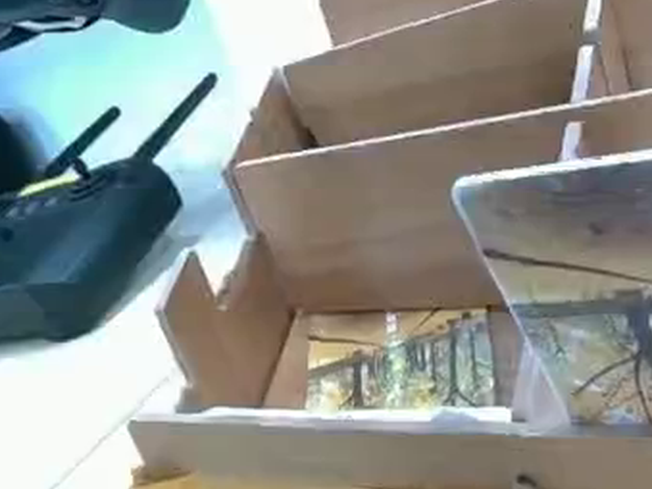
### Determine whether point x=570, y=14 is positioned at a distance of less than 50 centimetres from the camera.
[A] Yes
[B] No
A

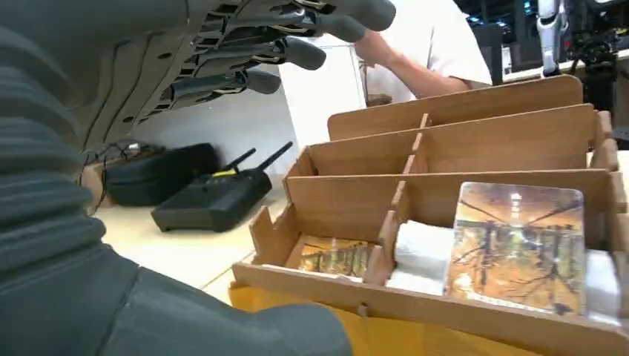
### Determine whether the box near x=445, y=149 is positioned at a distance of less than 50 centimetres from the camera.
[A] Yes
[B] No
A

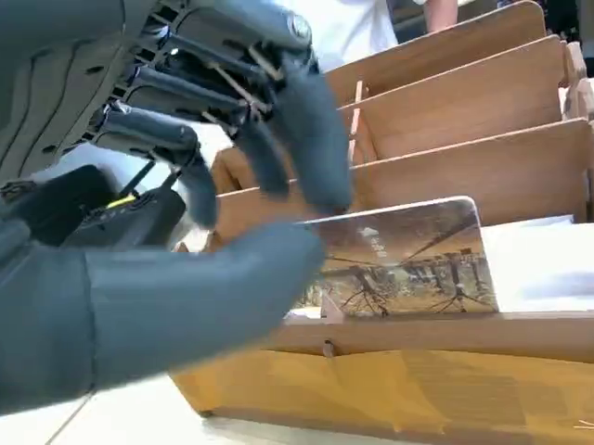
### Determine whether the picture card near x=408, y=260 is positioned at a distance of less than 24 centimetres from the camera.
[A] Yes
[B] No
A

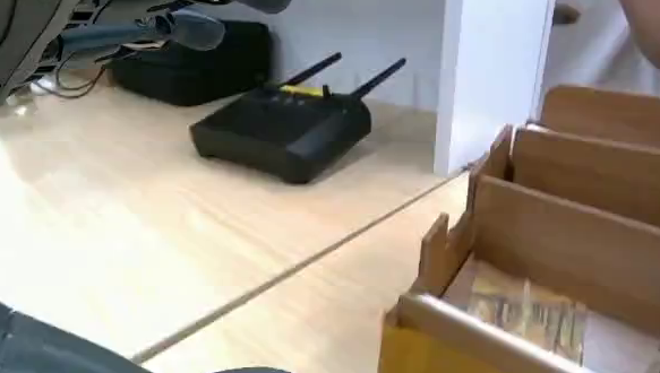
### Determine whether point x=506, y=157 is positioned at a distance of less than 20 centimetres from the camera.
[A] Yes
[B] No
B

